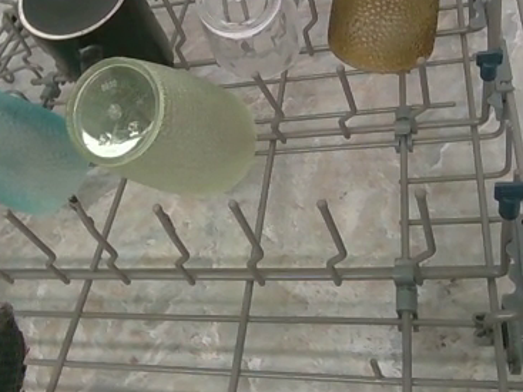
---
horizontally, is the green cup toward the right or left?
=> left
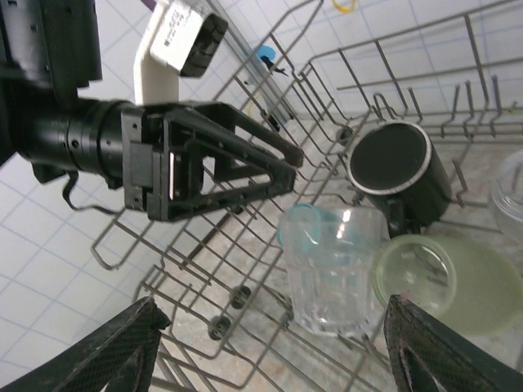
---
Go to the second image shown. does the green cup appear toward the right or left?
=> right
